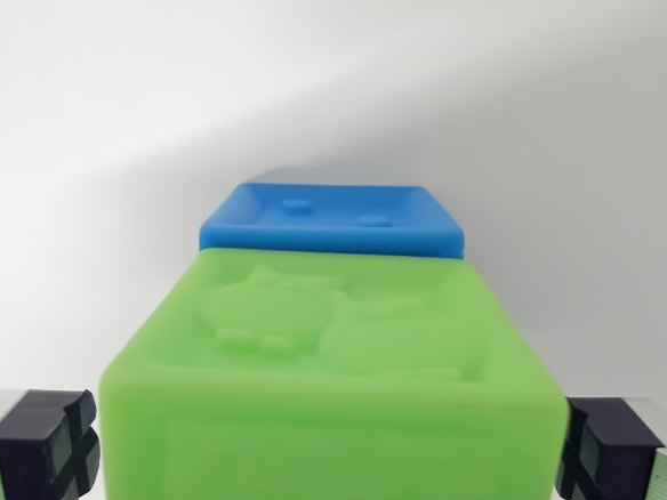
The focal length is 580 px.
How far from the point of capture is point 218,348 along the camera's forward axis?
0.075m

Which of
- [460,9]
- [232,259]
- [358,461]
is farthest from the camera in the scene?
[460,9]

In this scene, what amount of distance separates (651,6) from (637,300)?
0.263ft

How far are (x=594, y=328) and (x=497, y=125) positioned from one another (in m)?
0.068

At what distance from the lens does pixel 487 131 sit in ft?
0.510

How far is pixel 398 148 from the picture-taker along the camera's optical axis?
157mm

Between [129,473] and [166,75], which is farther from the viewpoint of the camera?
[166,75]

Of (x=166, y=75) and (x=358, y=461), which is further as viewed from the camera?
(x=166, y=75)

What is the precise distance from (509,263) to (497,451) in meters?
0.105

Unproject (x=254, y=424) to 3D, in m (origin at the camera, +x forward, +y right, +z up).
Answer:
(0.067, -0.009, -0.020)

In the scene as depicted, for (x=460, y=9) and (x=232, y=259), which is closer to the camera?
(x=232, y=259)

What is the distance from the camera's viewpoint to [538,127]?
0.155 meters

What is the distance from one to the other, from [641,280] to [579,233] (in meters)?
0.024

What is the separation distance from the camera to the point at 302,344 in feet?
0.255

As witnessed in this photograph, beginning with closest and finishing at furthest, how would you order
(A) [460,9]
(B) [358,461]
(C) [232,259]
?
(B) [358,461]
(C) [232,259]
(A) [460,9]

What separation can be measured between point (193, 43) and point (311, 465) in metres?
0.117

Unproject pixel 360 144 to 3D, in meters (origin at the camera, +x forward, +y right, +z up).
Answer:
(0.156, 0.007, 0.029)

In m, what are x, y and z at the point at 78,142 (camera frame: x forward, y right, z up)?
(0.156, -0.068, 0.029)

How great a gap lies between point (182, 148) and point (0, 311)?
0.073 m

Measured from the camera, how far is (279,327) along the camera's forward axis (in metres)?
0.081

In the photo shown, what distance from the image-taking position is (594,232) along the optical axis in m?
0.164

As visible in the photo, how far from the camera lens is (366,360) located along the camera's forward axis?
74 millimetres

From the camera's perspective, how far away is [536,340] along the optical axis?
17.3 centimetres
